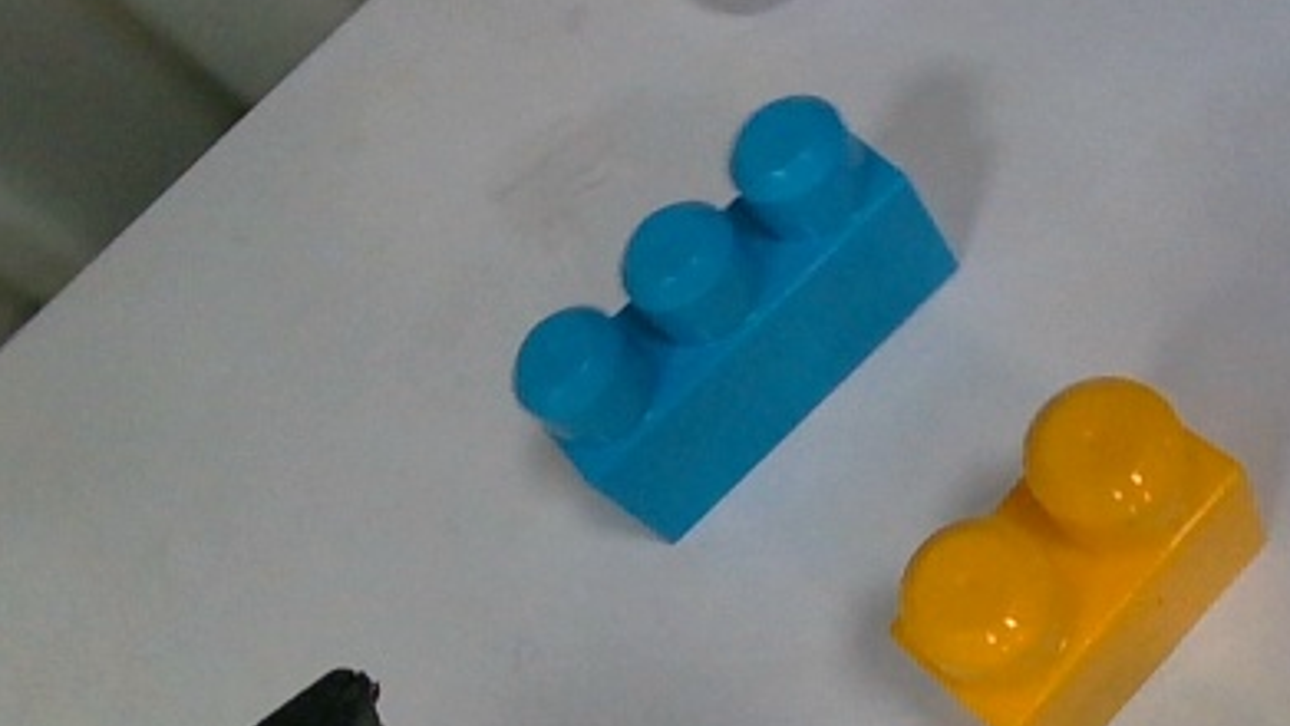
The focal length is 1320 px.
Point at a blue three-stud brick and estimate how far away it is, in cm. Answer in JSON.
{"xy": [767, 295], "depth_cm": 29.3}
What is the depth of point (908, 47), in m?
0.360
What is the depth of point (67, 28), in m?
0.514
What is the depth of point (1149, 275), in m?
0.300
